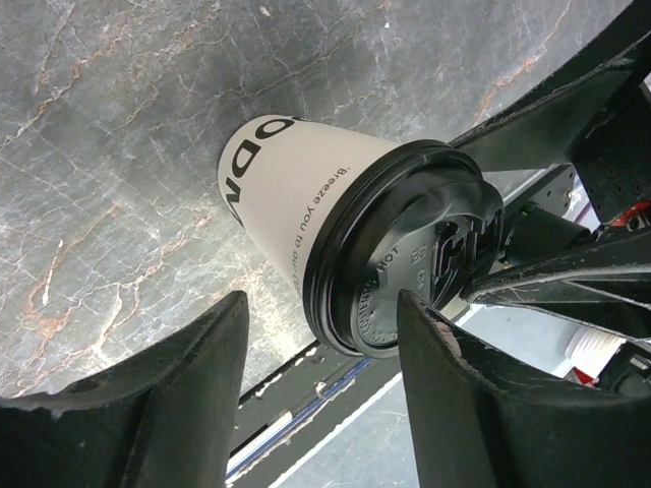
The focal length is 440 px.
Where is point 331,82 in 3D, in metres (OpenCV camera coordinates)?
(0.003, -0.090, 0.245)

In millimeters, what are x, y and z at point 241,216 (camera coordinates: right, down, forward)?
(-39, -13, 202)

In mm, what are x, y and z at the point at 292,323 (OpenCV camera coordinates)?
(-24, 57, 314)

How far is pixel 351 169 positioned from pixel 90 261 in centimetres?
13.7

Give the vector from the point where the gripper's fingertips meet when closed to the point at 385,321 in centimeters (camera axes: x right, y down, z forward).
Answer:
(2.3, 0.9, 1.0)

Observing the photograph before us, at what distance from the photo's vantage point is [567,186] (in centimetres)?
47.1

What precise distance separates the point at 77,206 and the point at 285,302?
0.14 meters

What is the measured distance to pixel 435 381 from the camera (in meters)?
0.10

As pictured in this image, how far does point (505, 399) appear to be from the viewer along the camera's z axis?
2.41 inches

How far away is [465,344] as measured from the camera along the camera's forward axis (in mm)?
96

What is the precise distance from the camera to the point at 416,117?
299mm

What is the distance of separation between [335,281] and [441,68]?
0.21 metres

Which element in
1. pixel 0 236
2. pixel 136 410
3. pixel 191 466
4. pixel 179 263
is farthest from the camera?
pixel 179 263

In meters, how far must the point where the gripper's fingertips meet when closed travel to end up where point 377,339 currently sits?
0.03

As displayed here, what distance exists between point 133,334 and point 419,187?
0.591 ft

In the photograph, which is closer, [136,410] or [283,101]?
[136,410]

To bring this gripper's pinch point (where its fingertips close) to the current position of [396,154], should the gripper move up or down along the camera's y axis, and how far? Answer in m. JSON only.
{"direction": "up", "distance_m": 0.049}

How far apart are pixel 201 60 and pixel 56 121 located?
0.218 ft

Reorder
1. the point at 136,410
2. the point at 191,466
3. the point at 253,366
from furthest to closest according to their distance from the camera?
the point at 253,366 → the point at 191,466 → the point at 136,410

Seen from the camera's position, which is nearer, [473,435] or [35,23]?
[473,435]

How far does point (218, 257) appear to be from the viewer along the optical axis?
0.823 ft

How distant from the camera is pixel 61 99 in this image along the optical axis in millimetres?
173

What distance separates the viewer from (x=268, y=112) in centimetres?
23.0

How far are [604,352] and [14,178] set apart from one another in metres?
0.87

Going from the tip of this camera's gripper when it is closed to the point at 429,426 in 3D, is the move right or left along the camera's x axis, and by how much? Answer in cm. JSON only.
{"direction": "right", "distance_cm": 2.6}

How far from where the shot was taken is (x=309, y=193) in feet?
0.52

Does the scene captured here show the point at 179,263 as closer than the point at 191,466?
No
